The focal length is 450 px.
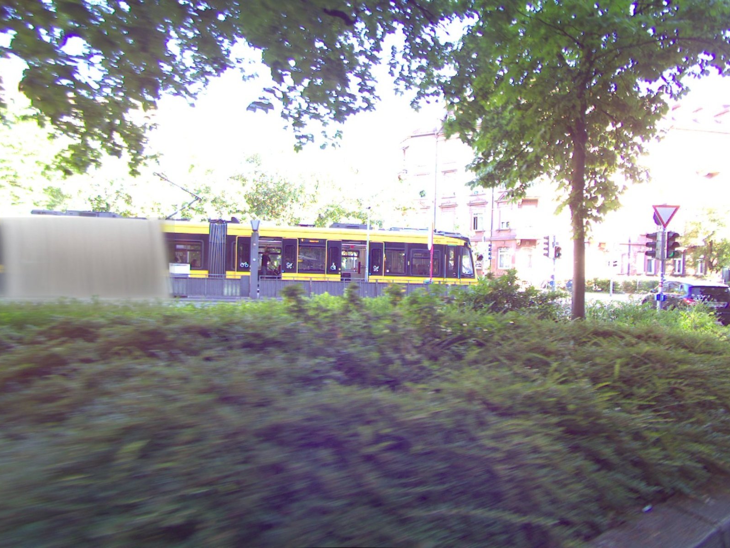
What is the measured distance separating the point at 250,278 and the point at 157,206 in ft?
68.6

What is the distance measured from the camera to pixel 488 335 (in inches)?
193

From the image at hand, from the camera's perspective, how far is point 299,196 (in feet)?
110

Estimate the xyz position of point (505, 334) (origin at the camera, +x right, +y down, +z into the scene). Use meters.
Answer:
(1.61, 0.67, 5.23)

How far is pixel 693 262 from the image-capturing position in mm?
46747

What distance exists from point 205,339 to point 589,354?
3.72 meters

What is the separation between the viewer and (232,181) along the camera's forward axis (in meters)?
37.0

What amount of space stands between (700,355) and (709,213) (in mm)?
46108

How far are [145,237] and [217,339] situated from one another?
620 inches

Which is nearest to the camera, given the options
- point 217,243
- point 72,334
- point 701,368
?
point 701,368

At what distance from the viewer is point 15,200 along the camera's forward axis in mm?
34526

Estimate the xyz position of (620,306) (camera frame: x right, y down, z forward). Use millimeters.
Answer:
(6424, 793, 11521)

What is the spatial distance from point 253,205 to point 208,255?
57.9 feet

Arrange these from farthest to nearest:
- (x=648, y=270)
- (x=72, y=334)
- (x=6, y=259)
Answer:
(x=648, y=270) > (x=6, y=259) > (x=72, y=334)

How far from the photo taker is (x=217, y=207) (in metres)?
35.3

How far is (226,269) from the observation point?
66.6ft

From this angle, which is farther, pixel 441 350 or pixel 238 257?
pixel 238 257

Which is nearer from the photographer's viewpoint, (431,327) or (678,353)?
(678,353)

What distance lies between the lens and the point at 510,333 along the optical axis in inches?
211

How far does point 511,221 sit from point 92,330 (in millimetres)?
42846

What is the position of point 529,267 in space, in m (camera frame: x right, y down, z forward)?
(15.41, -0.58, 42.87)

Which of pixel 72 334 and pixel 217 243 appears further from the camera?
pixel 217 243

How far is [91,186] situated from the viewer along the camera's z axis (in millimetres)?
34351
